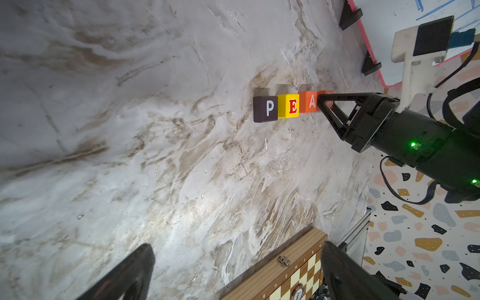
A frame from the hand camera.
Compared with the fingertips, the cube at (x=307, y=106) sits off to the side by 10.8 centimetres right.
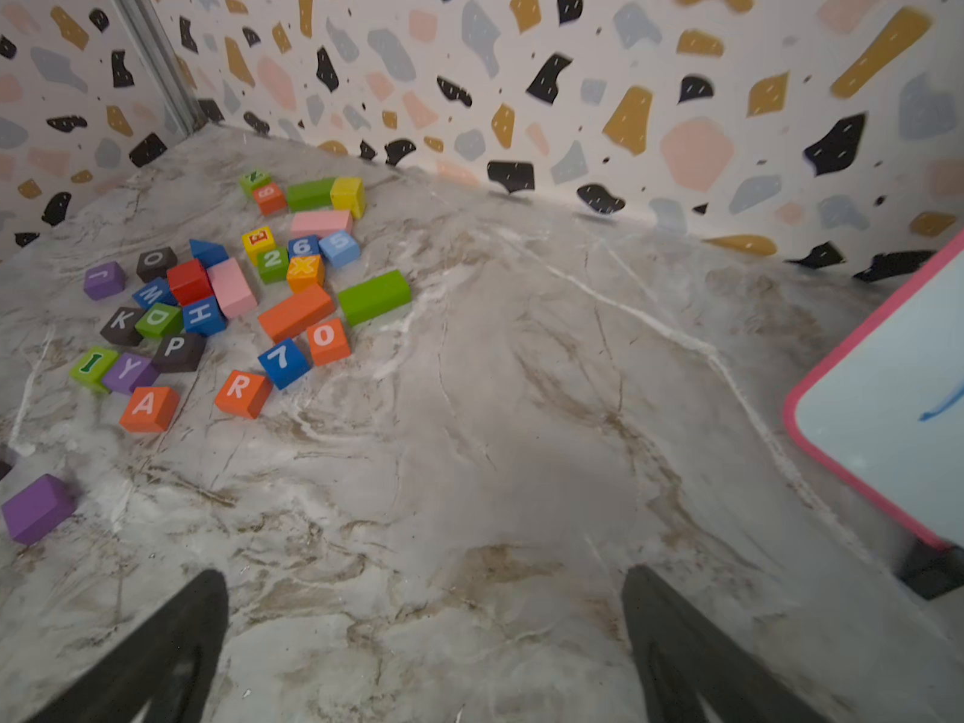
Compared with the fingertips, the plain purple cube at (x=39, y=508) sits off to the side by 25.7 centimetres left.
